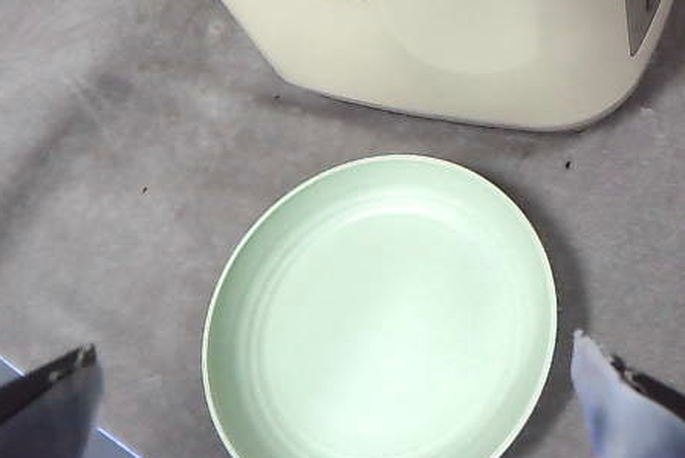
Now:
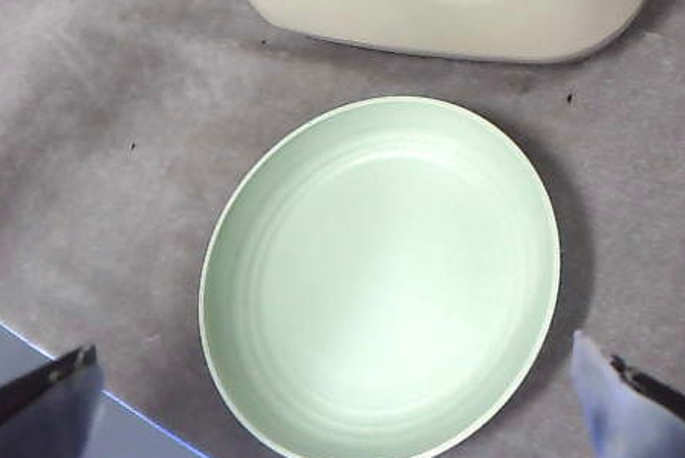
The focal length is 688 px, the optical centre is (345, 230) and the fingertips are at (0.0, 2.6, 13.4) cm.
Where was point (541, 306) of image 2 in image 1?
[537, 362]
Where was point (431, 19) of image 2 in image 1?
[441, 85]
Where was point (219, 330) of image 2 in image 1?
[221, 372]
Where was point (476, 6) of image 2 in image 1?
[483, 76]
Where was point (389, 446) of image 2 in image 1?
out of view
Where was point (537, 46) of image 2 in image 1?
[538, 115]
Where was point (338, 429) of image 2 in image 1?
out of view
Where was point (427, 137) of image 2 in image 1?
[431, 195]
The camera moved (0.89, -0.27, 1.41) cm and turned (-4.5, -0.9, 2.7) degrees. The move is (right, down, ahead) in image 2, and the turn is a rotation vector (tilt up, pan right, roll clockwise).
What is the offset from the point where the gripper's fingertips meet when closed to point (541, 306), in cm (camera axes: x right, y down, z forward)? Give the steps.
In image 1: (537, 362)
Lens distortion: small
Without the rotation = (537, 362) rotated by (4.5, 0.9, -2.7) degrees = (551, 298)
Parallax in x = 551 - 541 = 10 px
Pixels from centre = 551 - 345 = 206 px
Depth = (focal length · move right - pixels from centre · move ahead) / parallax = (688 · 0.89 - 206 · 1.41) / 10 = (612.32 - 290.46) / 10 = 321.86 / 10 = 32.2 cm
Right of the camera = (x - centre x) · depth / focal length = (541 - 345) · 32.2 / 688 = 9.2 cm
Down from the camera = (y - centre y) · depth / focal length = (306 - 230) · 32.2 / 688 = 3.6 cm
From the fingertips = (right, down, depth) - fingertips = (9.2, 3.6, 32.2) - (0.0, 2.6, 13.4) = (9.2, 1.0, 18.8) cm
Between the fingers? no
